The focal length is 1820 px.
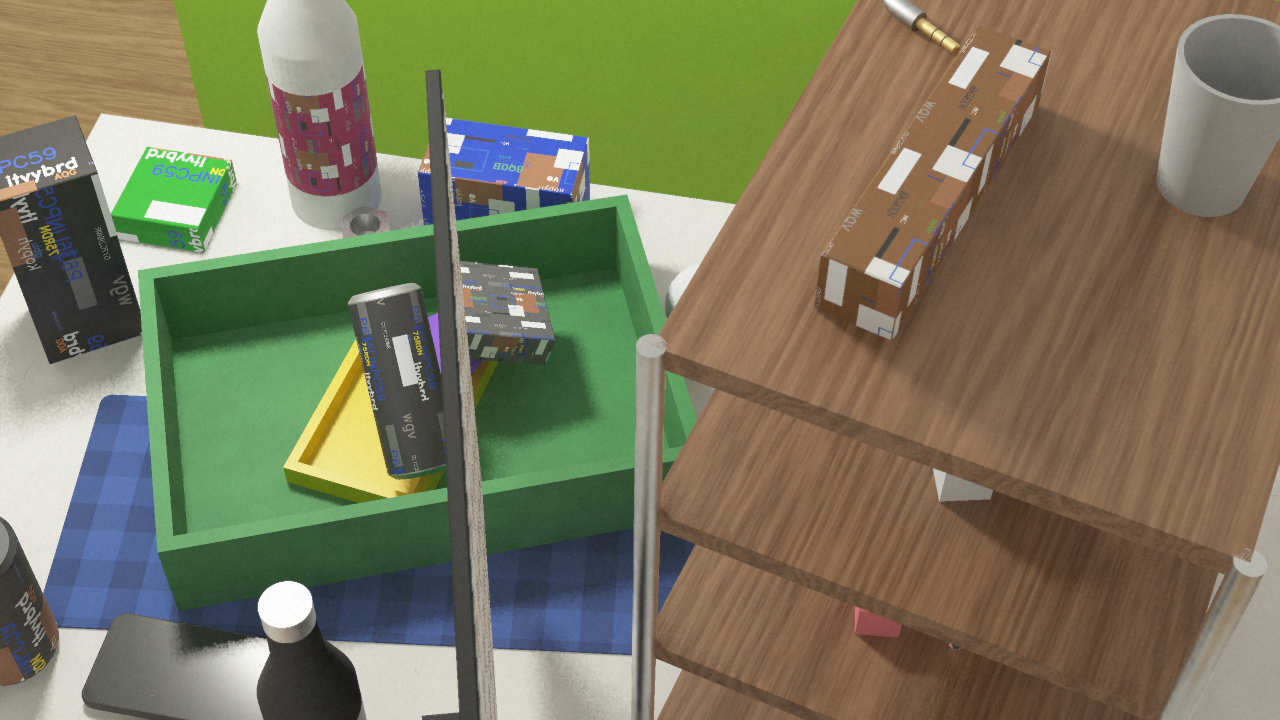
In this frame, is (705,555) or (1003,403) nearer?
(1003,403)

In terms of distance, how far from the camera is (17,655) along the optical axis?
3.982 ft

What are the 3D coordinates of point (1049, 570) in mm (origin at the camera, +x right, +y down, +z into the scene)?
(217, 111, 962)

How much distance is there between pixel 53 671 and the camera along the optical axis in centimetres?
124.8

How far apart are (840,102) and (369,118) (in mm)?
580

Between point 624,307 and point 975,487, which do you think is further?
point 624,307

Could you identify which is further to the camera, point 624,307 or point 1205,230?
point 624,307

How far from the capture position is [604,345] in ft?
4.69

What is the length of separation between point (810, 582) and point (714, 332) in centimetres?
16.6

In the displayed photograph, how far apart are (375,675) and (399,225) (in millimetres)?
424

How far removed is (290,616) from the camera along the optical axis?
1.01 meters

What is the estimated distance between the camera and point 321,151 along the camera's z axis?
4.729 feet

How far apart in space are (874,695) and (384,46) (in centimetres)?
91.9

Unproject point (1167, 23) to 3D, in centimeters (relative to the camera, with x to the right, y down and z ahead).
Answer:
(29.8, -19.0, 102.9)

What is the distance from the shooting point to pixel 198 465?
1.35 meters

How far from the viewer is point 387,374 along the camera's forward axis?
50.25 inches

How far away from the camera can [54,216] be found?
4.304ft

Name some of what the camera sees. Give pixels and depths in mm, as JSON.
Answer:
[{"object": "can", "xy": [401, 378], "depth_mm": 1276}]
